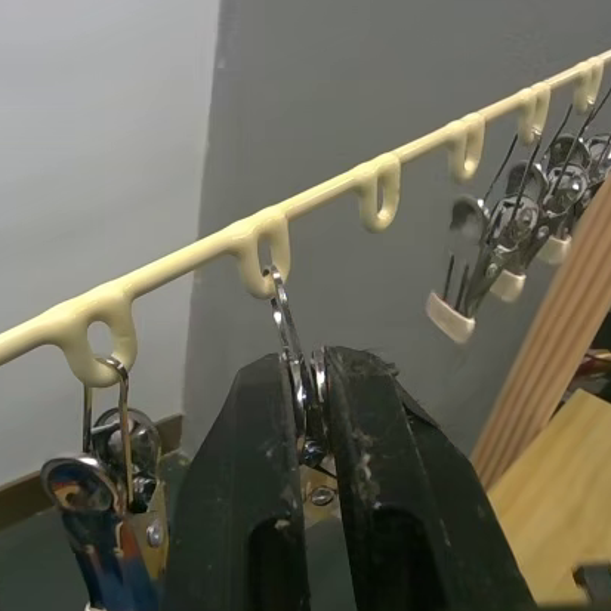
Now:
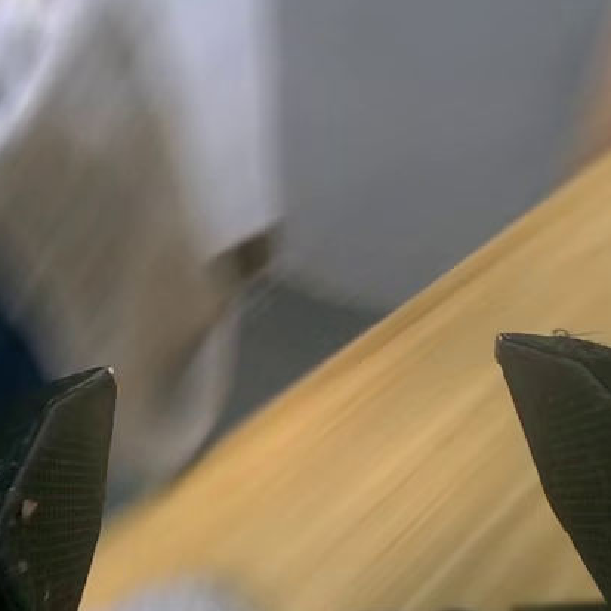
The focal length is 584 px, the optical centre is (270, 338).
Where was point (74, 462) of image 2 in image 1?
on the gripper
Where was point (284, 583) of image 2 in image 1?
out of view
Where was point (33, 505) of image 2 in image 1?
on the gripper
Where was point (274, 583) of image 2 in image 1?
out of view
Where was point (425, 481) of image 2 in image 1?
out of view
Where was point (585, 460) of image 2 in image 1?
on the gripper
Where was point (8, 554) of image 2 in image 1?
on the gripper
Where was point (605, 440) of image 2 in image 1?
on the gripper
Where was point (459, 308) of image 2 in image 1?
out of view
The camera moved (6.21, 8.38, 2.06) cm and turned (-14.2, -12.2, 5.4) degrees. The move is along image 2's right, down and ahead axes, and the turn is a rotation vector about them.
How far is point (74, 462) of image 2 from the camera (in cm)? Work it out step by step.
Match in image 1: it moves with the camera, so can't triangulate
Depth by eye ≈ 8.2 cm
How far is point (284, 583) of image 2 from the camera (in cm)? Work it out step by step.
Match in image 1: out of view, so can't triangulate
Depth by eye ≈ 20.3 cm
